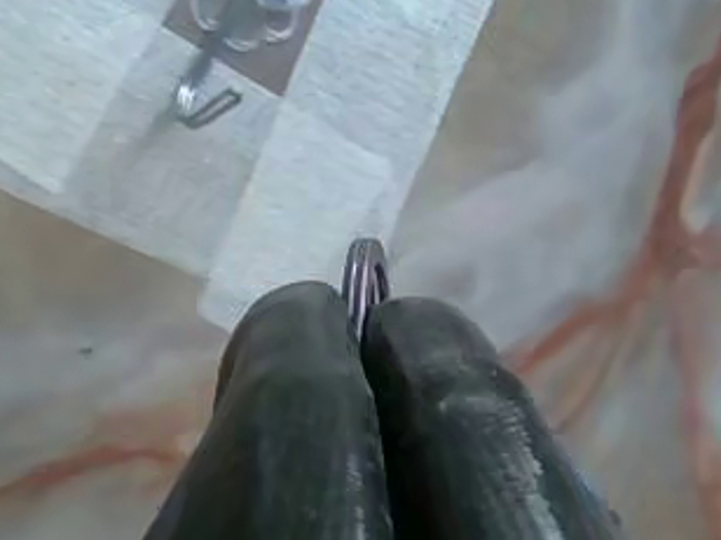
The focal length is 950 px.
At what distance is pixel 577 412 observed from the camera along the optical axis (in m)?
0.25

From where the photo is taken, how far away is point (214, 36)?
150 millimetres

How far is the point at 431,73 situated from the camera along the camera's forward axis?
17.8 cm

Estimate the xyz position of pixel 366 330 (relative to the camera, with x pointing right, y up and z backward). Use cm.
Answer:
(0.0, -0.6, -9.0)

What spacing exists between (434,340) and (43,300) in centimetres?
9.1

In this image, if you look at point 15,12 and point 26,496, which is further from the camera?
point 26,496

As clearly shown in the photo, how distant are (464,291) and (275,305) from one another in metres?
0.12

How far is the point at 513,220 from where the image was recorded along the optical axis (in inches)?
8.14

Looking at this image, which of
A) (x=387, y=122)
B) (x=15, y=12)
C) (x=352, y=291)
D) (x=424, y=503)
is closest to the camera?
(x=424, y=503)

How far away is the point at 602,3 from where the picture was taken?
0.646 feet

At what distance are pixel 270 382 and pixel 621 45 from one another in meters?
0.16

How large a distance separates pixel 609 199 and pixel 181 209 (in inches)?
4.27

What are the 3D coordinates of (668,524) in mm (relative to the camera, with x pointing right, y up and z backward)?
(92, -77, -295)

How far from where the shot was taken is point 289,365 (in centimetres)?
7.2

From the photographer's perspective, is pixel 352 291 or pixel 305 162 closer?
pixel 352 291

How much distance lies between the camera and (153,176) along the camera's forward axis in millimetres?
154

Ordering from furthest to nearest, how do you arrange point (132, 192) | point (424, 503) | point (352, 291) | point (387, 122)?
point (387, 122) > point (132, 192) > point (352, 291) > point (424, 503)

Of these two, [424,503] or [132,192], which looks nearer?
[424,503]

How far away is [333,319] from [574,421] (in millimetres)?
178

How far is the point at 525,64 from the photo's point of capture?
191 mm

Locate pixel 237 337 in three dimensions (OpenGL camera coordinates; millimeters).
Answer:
(-11, -6, -85)

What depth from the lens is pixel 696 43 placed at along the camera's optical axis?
219mm
